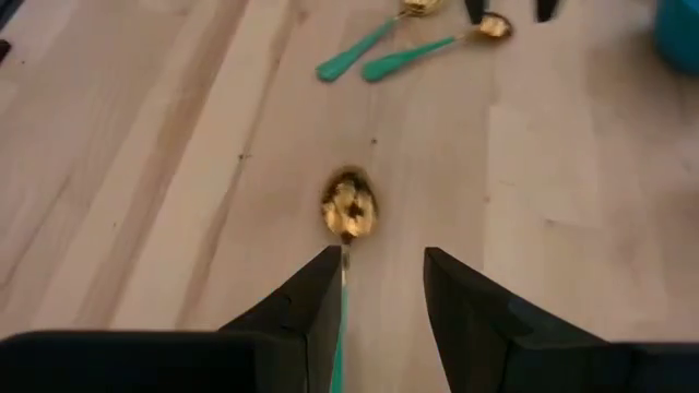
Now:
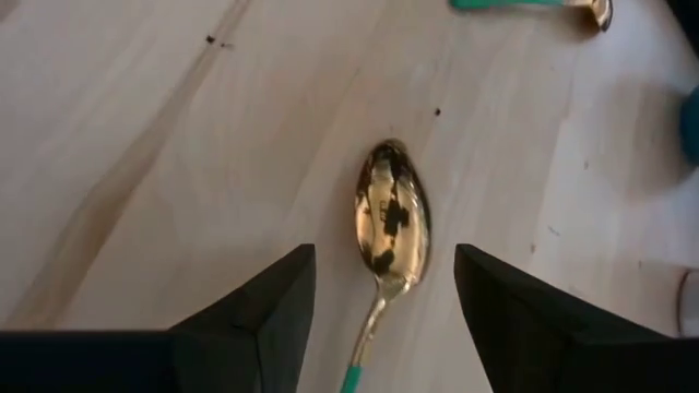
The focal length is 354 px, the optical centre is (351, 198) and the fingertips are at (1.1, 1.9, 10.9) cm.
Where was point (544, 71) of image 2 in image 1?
[461, 84]
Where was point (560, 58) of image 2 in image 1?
[476, 69]
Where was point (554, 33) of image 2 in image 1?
[464, 57]
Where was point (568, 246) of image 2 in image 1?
[527, 190]
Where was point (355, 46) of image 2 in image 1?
[312, 129]
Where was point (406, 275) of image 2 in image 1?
[362, 236]
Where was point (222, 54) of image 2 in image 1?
[247, 161]
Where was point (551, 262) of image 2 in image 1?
[510, 205]
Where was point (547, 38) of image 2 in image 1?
[459, 63]
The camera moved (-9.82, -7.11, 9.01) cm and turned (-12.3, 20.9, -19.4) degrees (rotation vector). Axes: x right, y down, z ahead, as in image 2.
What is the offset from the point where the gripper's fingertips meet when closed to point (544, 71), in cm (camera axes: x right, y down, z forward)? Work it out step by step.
Match in image 1: (461, 84)
Lens distortion: small
Corrected for the turn = (461, 84) rotated by (12.3, -20.9, 19.4) degrees = (379, 28)
Parallax in x = 379 - 544 = -165 px
Pixels from centre = 379 - 351 = 28 px
Depth = (focal length * move right - pixels from centre * move ahead) / parallax = (354 * (-9.82) - 28 * 9.01) / (-165) = (-3476.28 - 252.28) / (-165) = -3728.56 / (-165) = 22.6 cm
Right of the camera: about 12.5 cm
Down from the camera: about -8.2 cm
Offset = (right, down, depth) - fingertips = (12.5, -8.2, 22.6) - (1.1, 1.9, 10.9) = (11.4, -10.1, 11.7) cm
Between the fingers? no
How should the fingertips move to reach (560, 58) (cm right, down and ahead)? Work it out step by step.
Match in image 1: (476, 69)
Lens distortion: small
Corrected for the turn = (476, 69) rotated by (12.3, -20.9, 19.4) degrees = (397, 20)
Parallax in x = 397 - 560 = -163 px
Pixels from centre = 397 - 351 = 46 px
Depth = (focal length * move right - pixels from centre * move ahead) / parallax = (354 * (-9.82) - 46 * 9.01) / (-163) = (-3476.28 - 414.46) / (-163) = -3890.74 / (-163) = 23.9 cm
Right of the camera: about 14.3 cm
Down from the camera: about -9.6 cm
Offset = (right, down, depth) - fingertips = (14.3, -9.6, 23.9) - (1.1, 1.9, 10.9) = (13.2, -11.5, 13.0) cm
Between the fingers? no
